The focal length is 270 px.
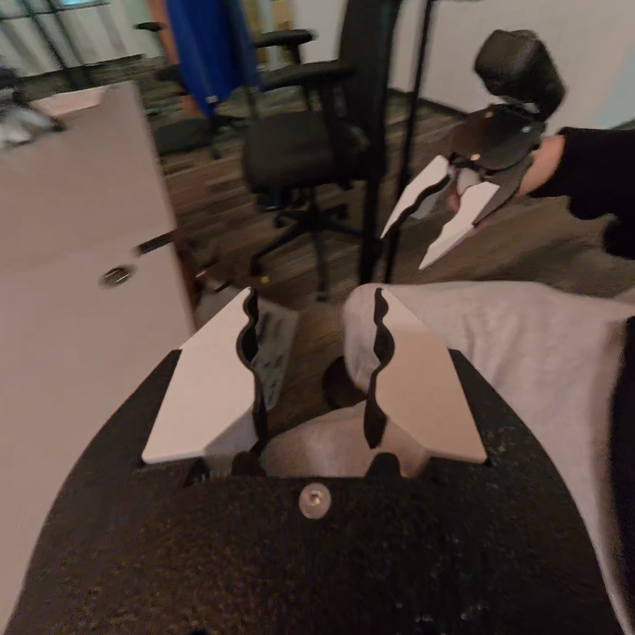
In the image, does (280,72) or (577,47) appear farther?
(577,47)

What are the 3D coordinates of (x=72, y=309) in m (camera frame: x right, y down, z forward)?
(-0.254, -0.008, 0.276)

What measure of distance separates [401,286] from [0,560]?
436 mm

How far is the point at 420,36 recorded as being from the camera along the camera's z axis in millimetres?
483

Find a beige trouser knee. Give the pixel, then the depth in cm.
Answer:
[357,329], 38.2 cm

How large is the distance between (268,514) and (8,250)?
60.6cm

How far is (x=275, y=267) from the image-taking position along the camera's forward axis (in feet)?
4.560

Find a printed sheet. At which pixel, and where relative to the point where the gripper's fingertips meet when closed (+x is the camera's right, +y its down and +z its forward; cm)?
(275, 347), offset (-11.0, 9.1, 54.0)

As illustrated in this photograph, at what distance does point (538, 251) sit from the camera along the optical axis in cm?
128.4

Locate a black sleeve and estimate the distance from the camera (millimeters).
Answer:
(598, 172), 282 millimeters

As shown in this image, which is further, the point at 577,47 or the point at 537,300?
the point at 577,47

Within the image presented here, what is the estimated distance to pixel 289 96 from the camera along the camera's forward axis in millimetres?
3104

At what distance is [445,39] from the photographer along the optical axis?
7.091 feet

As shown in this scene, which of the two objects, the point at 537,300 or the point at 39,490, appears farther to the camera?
the point at 537,300

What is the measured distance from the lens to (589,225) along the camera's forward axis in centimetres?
136.3

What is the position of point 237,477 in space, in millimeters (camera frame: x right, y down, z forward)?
(-16, 32, 54)

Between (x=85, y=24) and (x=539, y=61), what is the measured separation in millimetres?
7988

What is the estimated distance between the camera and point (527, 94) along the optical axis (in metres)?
0.210

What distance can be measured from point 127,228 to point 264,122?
3.259 ft

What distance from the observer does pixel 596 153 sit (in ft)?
0.907
